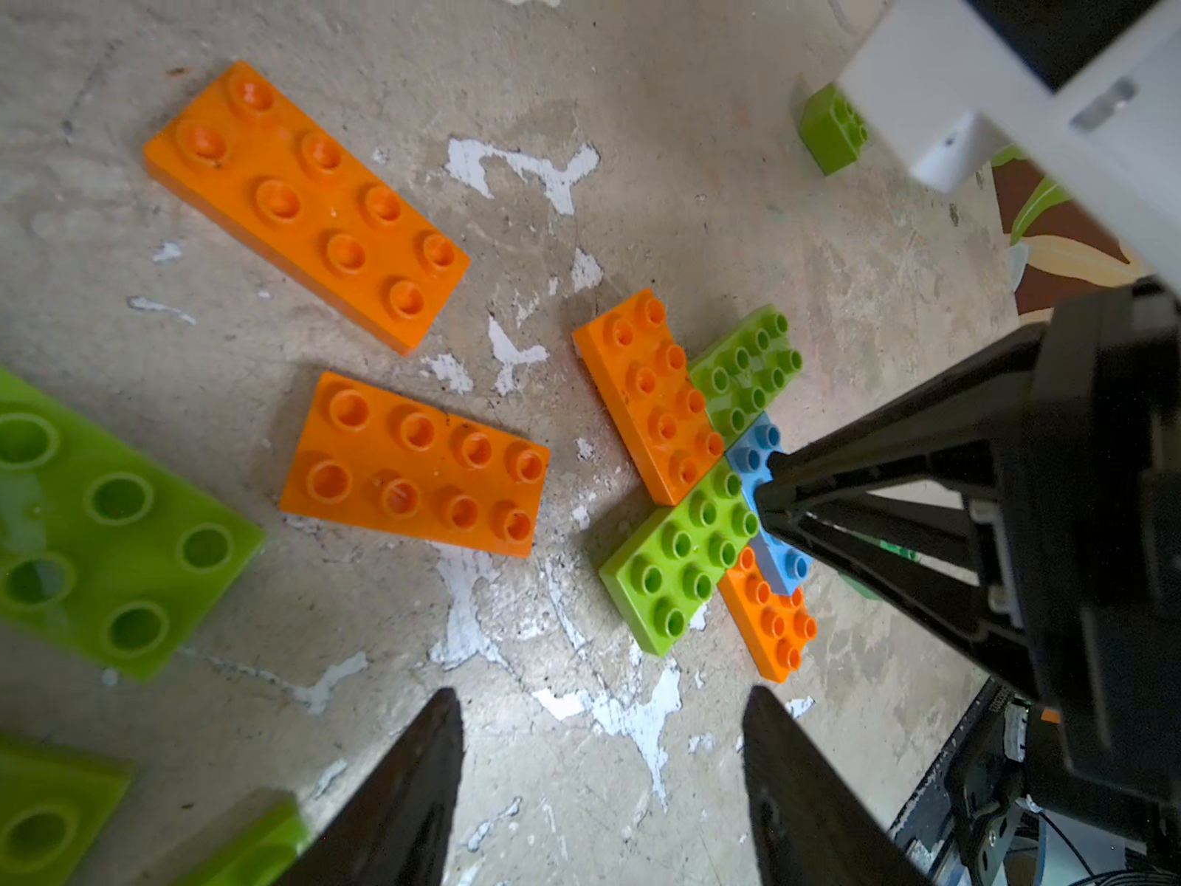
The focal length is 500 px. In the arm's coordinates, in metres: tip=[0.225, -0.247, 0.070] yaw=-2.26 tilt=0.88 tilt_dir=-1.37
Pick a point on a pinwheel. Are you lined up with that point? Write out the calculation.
Pinwheel: at (703, 475)
Going straight down, the gripper lands at: (482, 655)
Offset right in the image ≈ 0.072 m
Offset up in the image ≈ 0.050 m
Image right, in the arm's axes = (cos(yaw), sin(yaw)) = (cos(-2.26), sin(-2.26)) = (-0.636, -0.772)
Image up, in the arm's axes = (-sin(yaw), cos(yaw)) = (0.772, -0.636)
Move = offset right * image right + offset up * image up = 0.072 * (-0.636, -0.772) + 0.050 * (0.772, -0.636) = (-0.007, -0.087) m
Target = tip + move = (0.225, -0.247) + (-0.007, -0.087) = (0.218, -0.334) m
Distance to move = sqrt((-0.007)^2 + (-0.087)^2) = 0.087 m
Lined up (within 0.02 m)? 0.087 >= 0.02, so no
